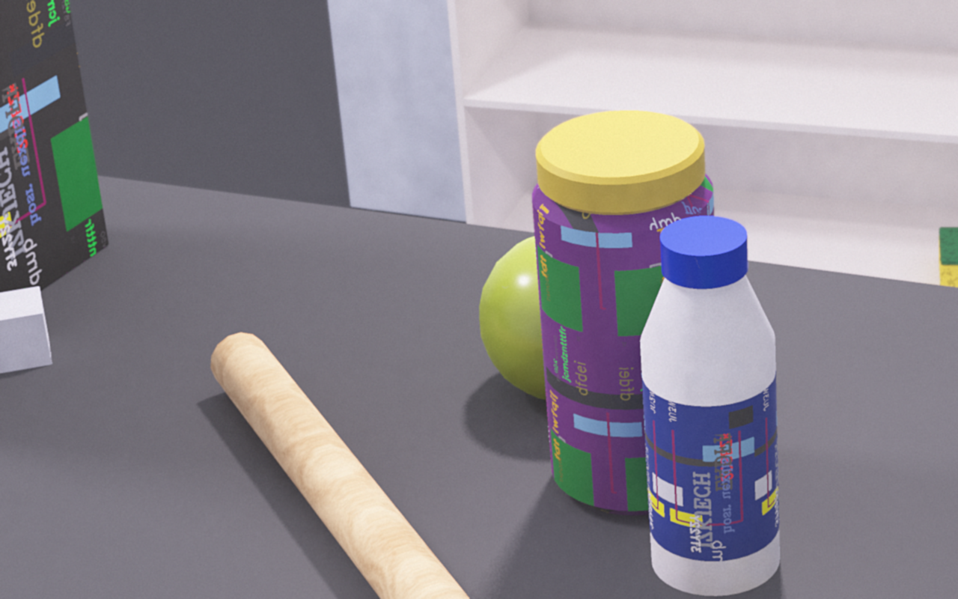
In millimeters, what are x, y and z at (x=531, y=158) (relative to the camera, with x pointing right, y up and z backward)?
(53, 144, -2530)

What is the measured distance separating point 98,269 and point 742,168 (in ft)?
4.573

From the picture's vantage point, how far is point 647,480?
0.932m

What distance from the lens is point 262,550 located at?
0.945 metres

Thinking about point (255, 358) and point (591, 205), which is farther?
point (255, 358)

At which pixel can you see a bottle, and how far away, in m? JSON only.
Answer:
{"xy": [710, 415], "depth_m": 0.860}

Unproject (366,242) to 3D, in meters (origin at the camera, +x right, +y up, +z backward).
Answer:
(-0.053, 0.027, -1.167)

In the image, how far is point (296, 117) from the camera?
317.4cm

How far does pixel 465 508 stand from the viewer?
3.149 feet

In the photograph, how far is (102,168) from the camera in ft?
10.111

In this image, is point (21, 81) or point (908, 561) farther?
point (21, 81)

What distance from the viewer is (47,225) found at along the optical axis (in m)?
1.143

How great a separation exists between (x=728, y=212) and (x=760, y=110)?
0.719ft

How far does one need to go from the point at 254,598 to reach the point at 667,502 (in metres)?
0.158

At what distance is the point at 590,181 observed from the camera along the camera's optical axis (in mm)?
879

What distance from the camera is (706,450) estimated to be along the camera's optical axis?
2.845 feet

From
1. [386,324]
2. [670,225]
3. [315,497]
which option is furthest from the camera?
[386,324]

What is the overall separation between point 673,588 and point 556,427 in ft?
0.265
